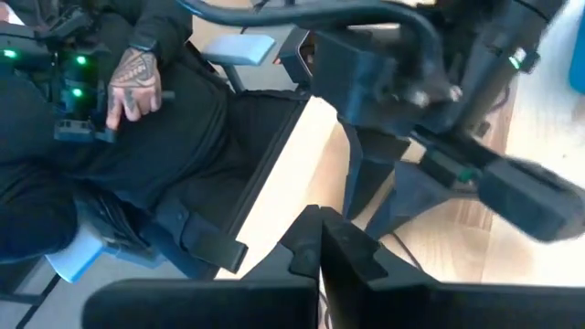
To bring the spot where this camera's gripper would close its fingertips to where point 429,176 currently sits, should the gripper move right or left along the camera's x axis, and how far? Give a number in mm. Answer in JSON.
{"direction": "right", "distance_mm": 65}

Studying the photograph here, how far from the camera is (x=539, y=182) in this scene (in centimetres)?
12.1

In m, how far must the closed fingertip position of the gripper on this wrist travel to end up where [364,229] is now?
0.126

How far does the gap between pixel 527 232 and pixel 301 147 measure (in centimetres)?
20.1

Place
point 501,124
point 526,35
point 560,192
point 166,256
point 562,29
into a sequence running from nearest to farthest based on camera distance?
point 560,192 → point 526,35 → point 501,124 → point 562,29 → point 166,256

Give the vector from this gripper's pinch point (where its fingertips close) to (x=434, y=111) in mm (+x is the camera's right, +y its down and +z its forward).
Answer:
(60, -45, 38)

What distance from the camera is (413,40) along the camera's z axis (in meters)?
0.124

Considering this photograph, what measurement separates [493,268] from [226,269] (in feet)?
0.636

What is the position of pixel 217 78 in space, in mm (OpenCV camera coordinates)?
(-211, -242, 817)

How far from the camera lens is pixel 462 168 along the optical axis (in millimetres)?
152

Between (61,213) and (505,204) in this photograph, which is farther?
(61,213)

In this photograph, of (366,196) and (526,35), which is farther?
(366,196)

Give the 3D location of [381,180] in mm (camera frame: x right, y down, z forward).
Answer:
(65, 11, 219)

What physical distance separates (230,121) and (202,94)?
3.98 inches

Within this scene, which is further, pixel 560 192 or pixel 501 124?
pixel 501 124

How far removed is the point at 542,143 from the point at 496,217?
6.5 cm

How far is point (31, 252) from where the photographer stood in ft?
1.809

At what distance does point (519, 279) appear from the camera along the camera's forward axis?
0.171m

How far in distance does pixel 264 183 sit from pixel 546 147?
222 millimetres

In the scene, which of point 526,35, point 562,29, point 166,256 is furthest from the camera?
point 166,256

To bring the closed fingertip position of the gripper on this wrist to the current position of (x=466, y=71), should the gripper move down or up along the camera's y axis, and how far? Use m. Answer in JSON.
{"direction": "up", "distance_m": 0.064}

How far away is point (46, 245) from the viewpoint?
1.859 feet

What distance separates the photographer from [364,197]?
221mm

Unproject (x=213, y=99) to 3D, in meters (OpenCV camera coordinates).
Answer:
(-0.198, -0.165, 0.732)

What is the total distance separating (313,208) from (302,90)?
25.3 cm

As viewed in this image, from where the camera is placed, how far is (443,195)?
0.162 metres

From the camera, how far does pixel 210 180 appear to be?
2.283 feet
